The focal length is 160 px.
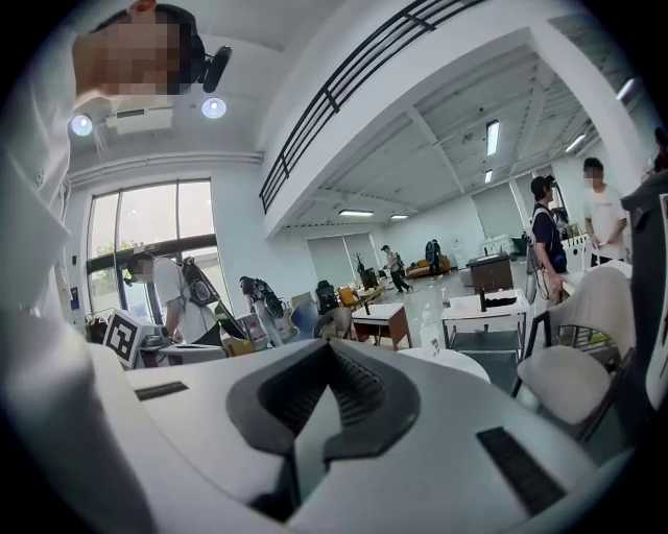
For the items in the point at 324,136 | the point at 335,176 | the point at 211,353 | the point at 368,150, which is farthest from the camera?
the point at 335,176

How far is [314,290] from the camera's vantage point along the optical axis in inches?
181.61

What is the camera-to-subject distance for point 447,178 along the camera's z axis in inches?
132.91

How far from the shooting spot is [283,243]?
4.364m

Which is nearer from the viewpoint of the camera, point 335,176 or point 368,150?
point 368,150

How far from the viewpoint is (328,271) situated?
5.086 metres

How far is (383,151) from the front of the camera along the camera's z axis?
2.102 m

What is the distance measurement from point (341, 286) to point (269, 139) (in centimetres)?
488.2

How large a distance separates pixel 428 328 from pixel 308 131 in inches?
115.11

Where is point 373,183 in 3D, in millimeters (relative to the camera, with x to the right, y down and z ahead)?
(805, -1565, 2822)

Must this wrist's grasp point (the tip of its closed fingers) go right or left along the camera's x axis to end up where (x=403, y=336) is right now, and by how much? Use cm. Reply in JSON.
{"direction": "right", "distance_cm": 89.1}

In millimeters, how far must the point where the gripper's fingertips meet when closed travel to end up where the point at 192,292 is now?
1461

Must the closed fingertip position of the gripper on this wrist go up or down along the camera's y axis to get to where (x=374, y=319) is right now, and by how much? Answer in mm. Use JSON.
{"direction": "down", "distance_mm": 604}

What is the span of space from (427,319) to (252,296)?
286.2 cm

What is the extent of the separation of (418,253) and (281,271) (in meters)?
4.767

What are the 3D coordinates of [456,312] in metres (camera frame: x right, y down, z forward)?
(1.083, 0.424, 1.130)

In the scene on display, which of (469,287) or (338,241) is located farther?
(338,241)

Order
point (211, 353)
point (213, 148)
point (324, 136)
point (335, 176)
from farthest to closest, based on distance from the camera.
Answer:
point (213, 148) → point (335, 176) → point (324, 136) → point (211, 353)

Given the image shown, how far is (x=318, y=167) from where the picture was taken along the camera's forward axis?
1.916m

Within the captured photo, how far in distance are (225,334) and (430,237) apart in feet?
21.641

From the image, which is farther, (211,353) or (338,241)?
(338,241)

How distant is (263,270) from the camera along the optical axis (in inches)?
153.24

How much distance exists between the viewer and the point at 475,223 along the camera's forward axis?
3.919m

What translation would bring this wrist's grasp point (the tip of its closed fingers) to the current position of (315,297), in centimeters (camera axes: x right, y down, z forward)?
(-46.1, 95.7, 447.2)

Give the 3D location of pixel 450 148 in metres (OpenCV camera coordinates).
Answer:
(2.213, -2.147, 2.141)

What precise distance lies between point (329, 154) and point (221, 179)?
3.623 meters

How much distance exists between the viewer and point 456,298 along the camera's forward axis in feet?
4.501
